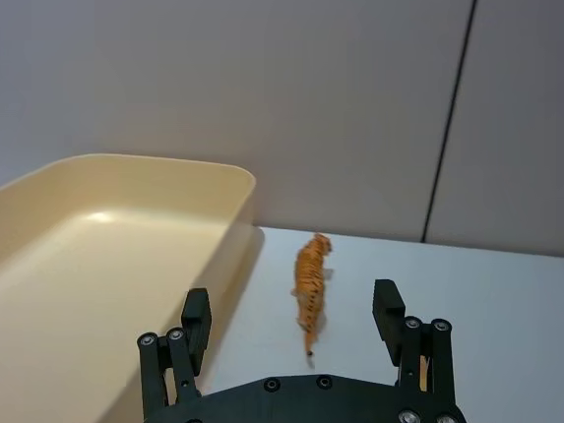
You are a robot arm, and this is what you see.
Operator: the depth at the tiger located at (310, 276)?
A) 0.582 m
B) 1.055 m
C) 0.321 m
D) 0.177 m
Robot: C
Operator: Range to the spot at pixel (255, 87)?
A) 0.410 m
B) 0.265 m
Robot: A
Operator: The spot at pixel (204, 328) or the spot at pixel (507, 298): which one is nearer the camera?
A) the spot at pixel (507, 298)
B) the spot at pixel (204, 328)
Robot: B
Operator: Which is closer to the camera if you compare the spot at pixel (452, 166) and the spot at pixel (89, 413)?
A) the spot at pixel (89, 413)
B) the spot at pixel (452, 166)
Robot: A
